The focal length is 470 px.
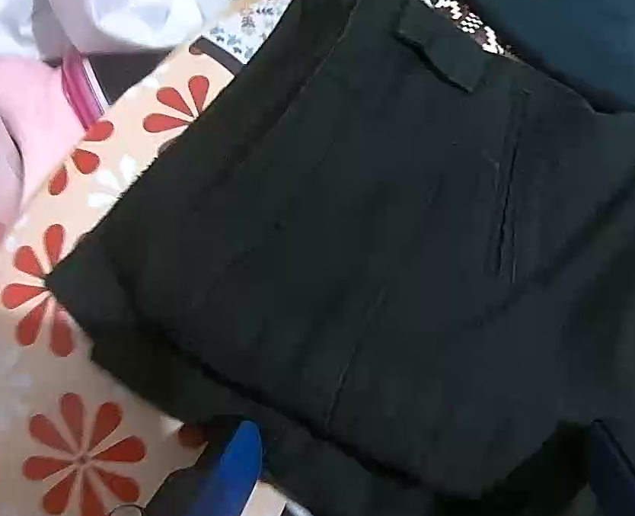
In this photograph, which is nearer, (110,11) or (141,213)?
(141,213)

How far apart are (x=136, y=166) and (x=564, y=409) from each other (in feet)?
0.51

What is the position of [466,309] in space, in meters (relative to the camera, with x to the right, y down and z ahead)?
(0.044, 0.015, 0.133)

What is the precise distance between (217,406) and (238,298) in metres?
0.03

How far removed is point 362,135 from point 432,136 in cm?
2.7

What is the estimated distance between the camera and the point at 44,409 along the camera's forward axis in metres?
0.12

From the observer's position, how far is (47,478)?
0.368 ft

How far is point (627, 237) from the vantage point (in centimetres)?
14.5

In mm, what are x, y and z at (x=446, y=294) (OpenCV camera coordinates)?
(38, 11, 135)

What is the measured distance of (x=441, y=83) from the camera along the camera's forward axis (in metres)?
0.17

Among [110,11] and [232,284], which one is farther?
[110,11]

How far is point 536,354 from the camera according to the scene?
0.12 meters

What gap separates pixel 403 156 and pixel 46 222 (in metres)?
0.12

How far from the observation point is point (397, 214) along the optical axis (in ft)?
0.48

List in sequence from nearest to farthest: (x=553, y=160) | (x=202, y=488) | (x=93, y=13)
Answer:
1. (x=202, y=488)
2. (x=553, y=160)
3. (x=93, y=13)

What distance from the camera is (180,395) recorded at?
0.12m

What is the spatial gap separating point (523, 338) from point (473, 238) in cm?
3.7

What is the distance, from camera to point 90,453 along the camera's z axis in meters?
0.12

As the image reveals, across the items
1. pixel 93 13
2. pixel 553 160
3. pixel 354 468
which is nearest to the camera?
pixel 354 468

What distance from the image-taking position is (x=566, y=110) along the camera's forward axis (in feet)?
0.57

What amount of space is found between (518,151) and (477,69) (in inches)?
1.74

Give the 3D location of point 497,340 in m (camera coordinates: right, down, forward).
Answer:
(0.052, 0.024, 0.128)

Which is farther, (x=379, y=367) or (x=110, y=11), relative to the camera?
(x=110, y=11)
